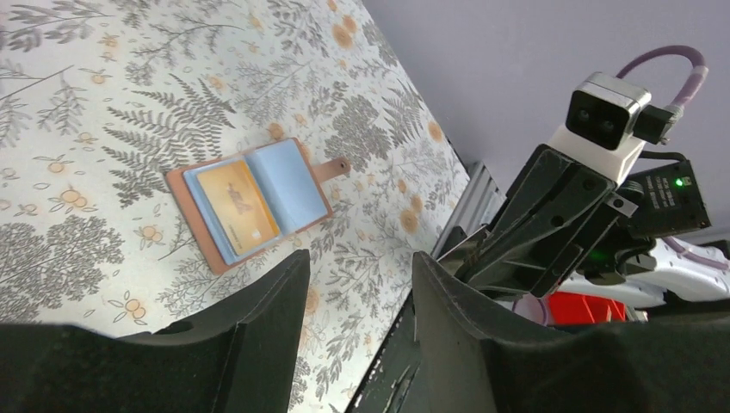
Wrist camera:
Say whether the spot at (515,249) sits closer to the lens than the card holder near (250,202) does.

yep

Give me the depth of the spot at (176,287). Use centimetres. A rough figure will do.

It's roughly 31cm from the lens.

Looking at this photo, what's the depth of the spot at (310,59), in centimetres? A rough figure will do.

Roughly 51cm.

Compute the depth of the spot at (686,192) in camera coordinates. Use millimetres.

It's about 286mm away.

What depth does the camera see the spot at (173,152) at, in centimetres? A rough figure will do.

34cm, roughly.

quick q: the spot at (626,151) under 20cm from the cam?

nope

